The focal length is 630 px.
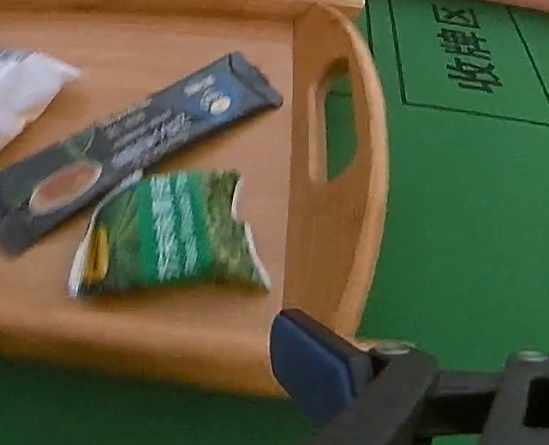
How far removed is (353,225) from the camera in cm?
23.0

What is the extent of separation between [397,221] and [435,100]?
10.3 centimetres

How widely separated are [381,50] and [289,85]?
0.088 m

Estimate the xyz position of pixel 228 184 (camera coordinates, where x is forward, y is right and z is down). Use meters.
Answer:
(0.255, -0.018, -0.015)

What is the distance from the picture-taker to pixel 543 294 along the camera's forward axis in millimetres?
260

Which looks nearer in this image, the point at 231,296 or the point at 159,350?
the point at 159,350

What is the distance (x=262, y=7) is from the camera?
1.228 ft

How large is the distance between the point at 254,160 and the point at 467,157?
114mm

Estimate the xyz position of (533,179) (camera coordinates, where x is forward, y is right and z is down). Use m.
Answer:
(0.312, 0.136, -0.019)

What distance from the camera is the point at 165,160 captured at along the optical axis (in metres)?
0.283

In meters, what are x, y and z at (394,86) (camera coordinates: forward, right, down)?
(0.361, 0.071, -0.076)

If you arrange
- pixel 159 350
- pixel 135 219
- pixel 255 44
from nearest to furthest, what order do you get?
1. pixel 159 350
2. pixel 135 219
3. pixel 255 44

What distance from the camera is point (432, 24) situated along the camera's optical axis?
1.374ft

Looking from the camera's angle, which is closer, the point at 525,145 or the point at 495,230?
the point at 495,230

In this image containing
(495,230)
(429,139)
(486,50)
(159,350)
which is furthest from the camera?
(486,50)

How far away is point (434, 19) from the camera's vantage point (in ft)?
1.400

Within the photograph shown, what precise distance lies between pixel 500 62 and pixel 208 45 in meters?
0.191

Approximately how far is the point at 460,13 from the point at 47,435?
0.388 metres

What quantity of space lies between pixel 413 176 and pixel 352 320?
0.387ft

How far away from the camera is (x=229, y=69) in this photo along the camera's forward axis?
1.032 ft

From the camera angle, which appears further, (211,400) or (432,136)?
(432,136)

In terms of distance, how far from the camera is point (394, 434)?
77 mm

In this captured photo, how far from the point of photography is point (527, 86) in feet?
1.231
